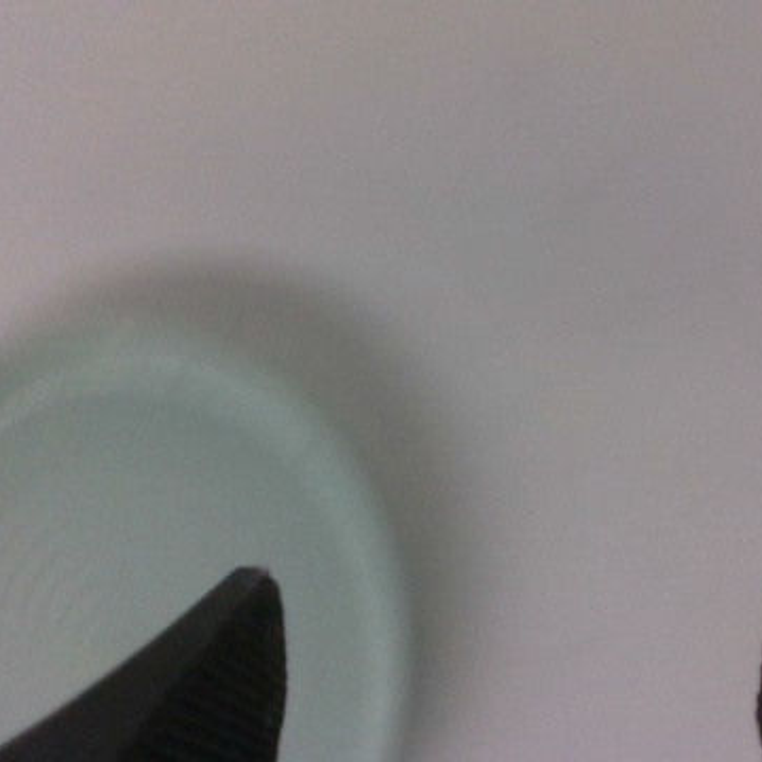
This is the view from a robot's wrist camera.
How big is the sideways gap from the hand to the mint green bowl at x=113, y=553, and which way?
A. left: 112 mm B. right: 112 mm
Answer: A
How far does the hand have to reach forward to get level with the mint green bowl at x=113, y=553?
A. 147 mm B. 49 mm C. 85 mm
Answer: A
